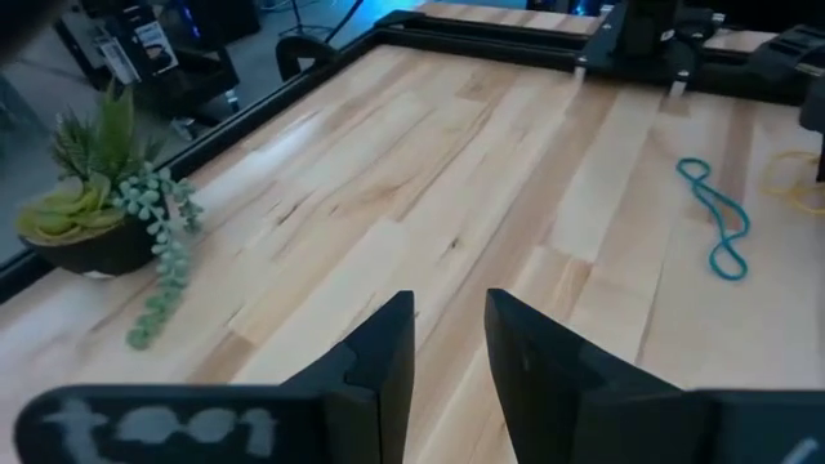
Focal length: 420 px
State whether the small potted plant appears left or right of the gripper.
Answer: left
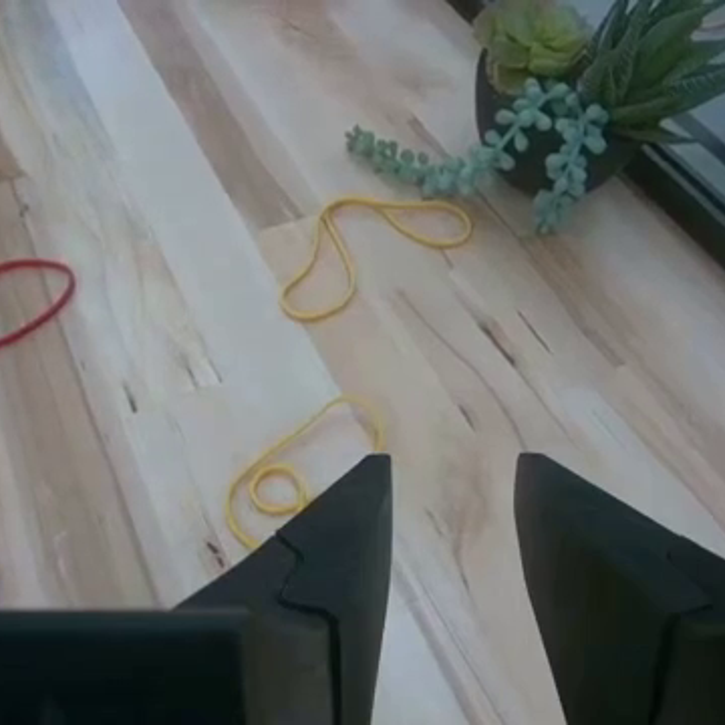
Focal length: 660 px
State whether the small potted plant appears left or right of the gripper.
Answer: right
